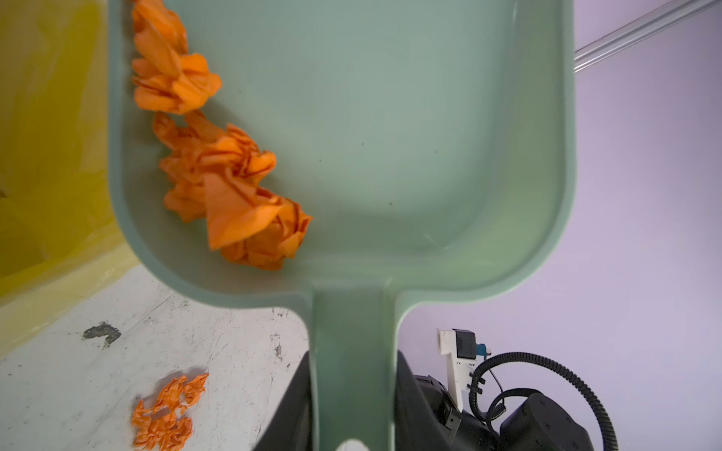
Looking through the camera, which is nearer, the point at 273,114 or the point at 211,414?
the point at 273,114

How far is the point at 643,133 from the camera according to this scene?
1.707 ft

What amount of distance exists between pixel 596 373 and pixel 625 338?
9.4 centimetres

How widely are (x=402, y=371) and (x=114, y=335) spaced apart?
1.245 ft

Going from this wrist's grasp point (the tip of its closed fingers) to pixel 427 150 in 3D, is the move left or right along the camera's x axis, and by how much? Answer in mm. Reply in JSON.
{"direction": "right", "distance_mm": 31}

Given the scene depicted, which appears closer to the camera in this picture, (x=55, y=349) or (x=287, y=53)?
(x=287, y=53)

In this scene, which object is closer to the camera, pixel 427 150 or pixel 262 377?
pixel 427 150

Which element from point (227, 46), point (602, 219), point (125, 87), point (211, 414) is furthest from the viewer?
point (602, 219)

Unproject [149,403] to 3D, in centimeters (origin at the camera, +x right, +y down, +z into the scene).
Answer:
(-24.8, 20.6, 30.8)

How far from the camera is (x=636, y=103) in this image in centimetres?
52.5

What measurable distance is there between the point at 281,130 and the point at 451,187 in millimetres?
72

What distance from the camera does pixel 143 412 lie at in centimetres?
29.9

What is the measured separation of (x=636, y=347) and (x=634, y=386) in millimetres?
78

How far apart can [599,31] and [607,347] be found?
630mm

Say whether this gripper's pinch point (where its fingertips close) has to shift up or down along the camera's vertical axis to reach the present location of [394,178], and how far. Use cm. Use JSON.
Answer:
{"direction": "up", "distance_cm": 6.8}

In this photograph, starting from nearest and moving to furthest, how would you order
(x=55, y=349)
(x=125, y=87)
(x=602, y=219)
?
1. (x=125, y=87)
2. (x=55, y=349)
3. (x=602, y=219)

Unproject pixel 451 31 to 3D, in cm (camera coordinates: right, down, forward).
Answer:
(3.9, -7.1, 10.1)

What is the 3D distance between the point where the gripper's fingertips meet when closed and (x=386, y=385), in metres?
0.025

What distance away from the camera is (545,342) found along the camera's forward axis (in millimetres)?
611

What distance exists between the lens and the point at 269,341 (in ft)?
1.522

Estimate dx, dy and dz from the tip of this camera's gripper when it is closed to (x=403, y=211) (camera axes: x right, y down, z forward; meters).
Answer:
(0.021, -0.055, 0.011)

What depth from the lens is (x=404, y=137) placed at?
104 mm

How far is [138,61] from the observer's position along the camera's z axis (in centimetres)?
7.4

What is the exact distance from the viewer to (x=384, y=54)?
4.00 inches

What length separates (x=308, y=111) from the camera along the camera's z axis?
0.102 metres

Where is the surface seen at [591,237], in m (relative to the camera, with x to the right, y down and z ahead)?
(0.526, 0.033, 0.563)

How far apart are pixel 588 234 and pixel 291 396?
2.399ft
